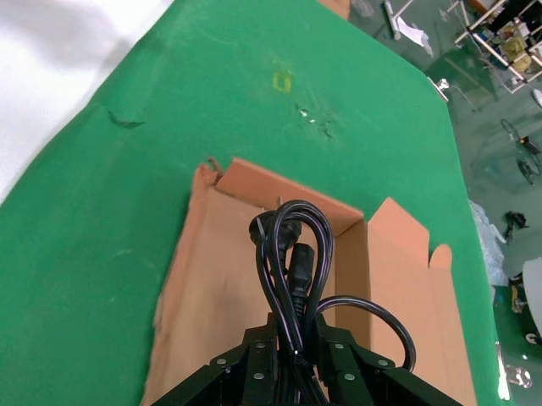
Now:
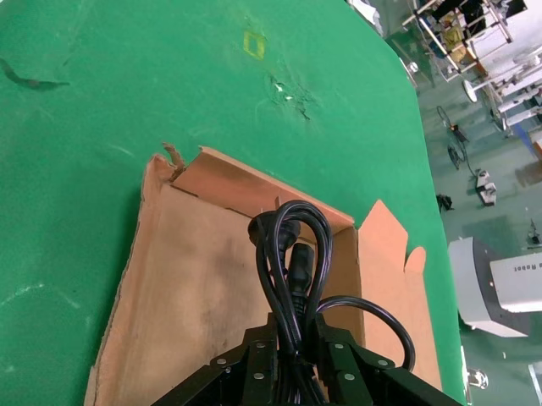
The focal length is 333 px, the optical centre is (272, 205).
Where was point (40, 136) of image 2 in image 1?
[129, 157]
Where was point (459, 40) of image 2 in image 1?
[521, 49]
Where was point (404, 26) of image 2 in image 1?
[457, 44]
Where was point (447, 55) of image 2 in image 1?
[509, 66]
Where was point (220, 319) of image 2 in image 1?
[251, 286]
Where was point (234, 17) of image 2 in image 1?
[265, 62]
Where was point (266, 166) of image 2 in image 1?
[291, 175]
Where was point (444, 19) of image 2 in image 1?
[503, 30]
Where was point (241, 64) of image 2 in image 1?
[271, 98]
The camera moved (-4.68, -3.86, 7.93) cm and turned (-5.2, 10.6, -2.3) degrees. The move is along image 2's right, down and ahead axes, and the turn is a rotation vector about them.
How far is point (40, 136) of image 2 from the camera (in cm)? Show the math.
In image 1: (129, 157)
Lens distortion: small
With the camera's turn undone = (129, 157) rotated by (5.2, -10.6, 2.3) degrees = (48, 111)
Disparity in y = 111 - 136 = -25 px
Pixels from centre = 111 - 205 = -94 px
Depth = (focal length * move down - pixels from centre * move ahead) / disparity = (333 * (-3.86) - (-94) * 7.93) / (-25) = (-1285.38 - (-745.42)) / (-25) = -539.96 / (-25) = 21.6 cm
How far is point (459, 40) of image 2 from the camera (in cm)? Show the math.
In image 1: (521, 49)
Lens distortion: small
With the camera's turn undone = (521, 49) rotated by (5.2, -10.6, 2.3) degrees = (450, 39)
Disparity in x = 450 - 459 = -9 px, too small to triangulate
Depth by eye: about 392.3 cm
